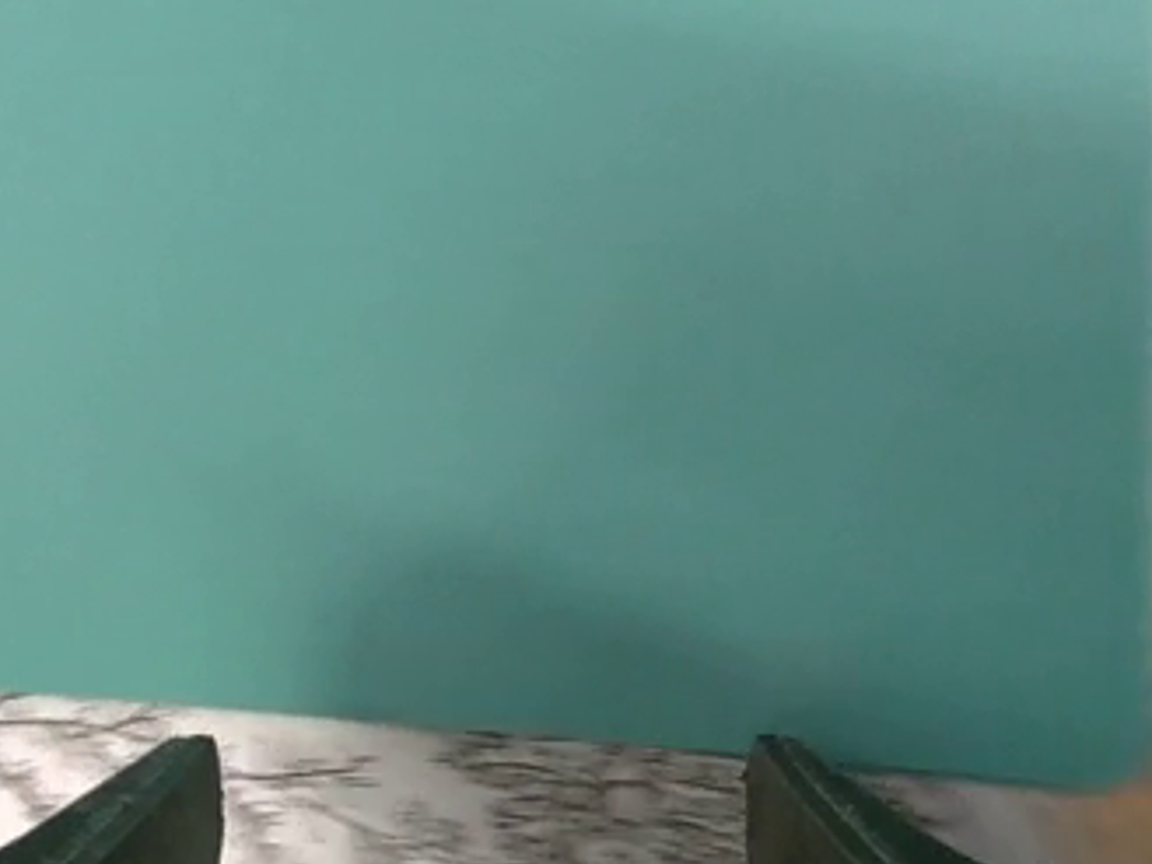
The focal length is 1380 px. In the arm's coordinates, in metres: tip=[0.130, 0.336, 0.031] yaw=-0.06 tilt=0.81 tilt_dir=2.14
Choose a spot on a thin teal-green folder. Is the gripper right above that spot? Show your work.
Thin teal-green folder: pixel (418, 232)
Where the gripper would land: (568, 722)
Offset right in the picture ≈ -0.019 m
Offset up in the picture ≈ 0.057 m
Picture right, in the arm's axes = (cos(yaw), sin(yaw)) = (cos(-0.06), sin(-0.06)) = (0.998, -0.060)
Picture up, in the arm's axes = (-sin(yaw), cos(yaw)) = (0.060, 0.998)
Move = offset right × picture right + offset up × picture up = -0.019 × (0.998, -0.060) + 0.057 × (0.060, 0.998) = (-0.016, 0.058) m
Target = tip + move = (0.130, 0.336) + (-0.016, 0.058) = (0.114, 0.394) m
Length of the move = √((-0.016)² + 0.058²) = 0.060 m
Lined up (within 0.02 m)? 0.060 ≥ 0.02, so no
